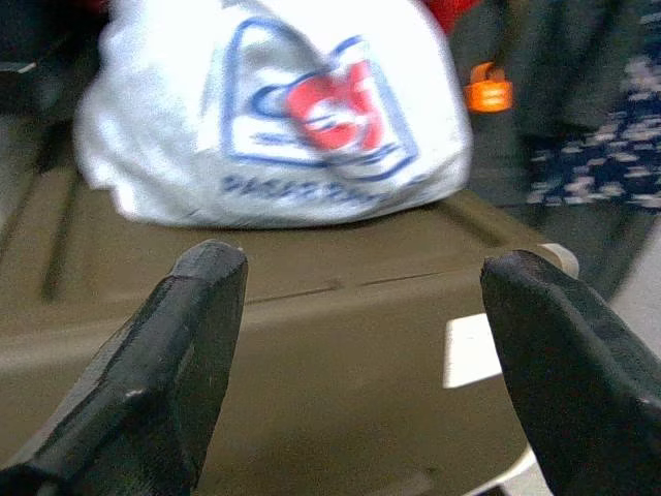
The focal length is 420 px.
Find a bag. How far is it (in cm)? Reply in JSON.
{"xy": [242, 113], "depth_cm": 29.6}
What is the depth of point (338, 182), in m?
0.329
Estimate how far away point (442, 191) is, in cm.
39.0
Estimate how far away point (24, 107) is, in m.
0.290
